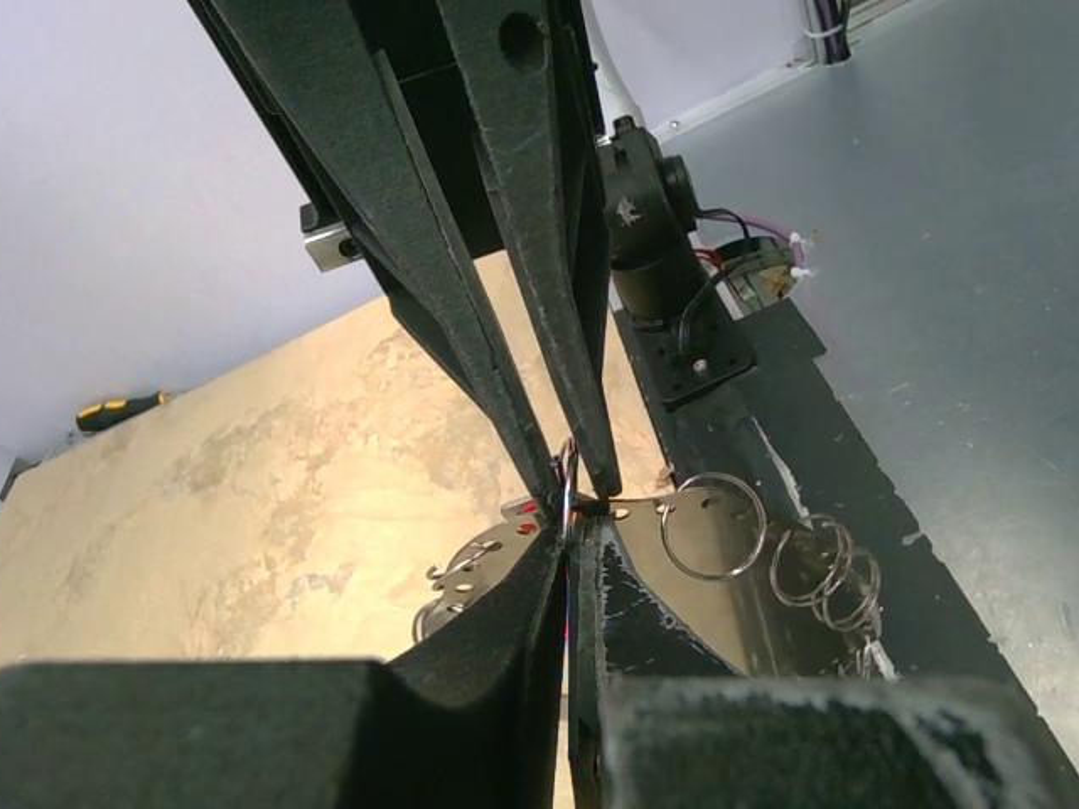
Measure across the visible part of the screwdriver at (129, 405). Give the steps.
Physical size: about 10.3 cm
Edge pixels: (77, 426), (164, 391)
Size in pixels = sqrt((164 - 77)^2 + (426 - 391)^2) = 94 px
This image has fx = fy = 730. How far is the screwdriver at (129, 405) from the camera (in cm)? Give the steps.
Depth = focal length * physical size / size in pixels = 730 * 10.3 / 94 = 80.0 cm
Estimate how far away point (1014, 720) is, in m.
0.033
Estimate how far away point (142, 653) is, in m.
0.547
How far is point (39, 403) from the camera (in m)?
0.832
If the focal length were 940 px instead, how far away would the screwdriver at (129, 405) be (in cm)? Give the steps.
Depth = focal length * physical size / size in pixels = 940 * 10.3 / 94 = 103.0 cm
